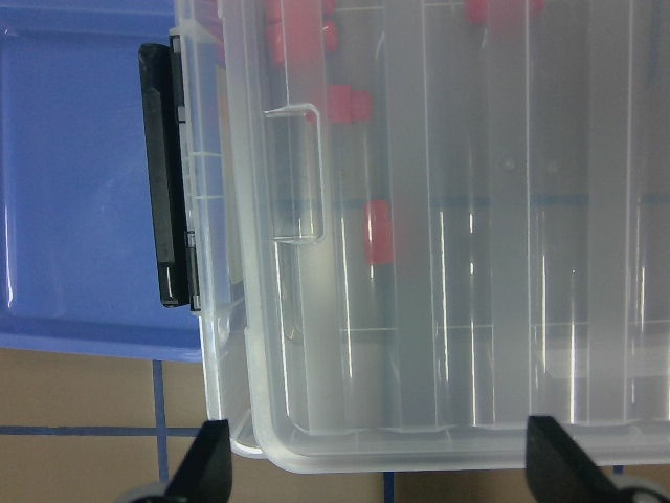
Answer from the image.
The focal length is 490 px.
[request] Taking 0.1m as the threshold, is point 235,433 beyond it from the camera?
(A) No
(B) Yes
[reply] (B) Yes
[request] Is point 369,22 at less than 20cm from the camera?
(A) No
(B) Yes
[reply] (A) No
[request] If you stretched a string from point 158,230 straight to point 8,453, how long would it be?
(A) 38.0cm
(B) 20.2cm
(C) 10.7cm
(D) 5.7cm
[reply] (A) 38.0cm
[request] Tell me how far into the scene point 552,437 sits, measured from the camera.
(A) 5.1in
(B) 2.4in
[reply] (A) 5.1in
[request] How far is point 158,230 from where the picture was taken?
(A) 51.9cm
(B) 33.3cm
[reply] (B) 33.3cm
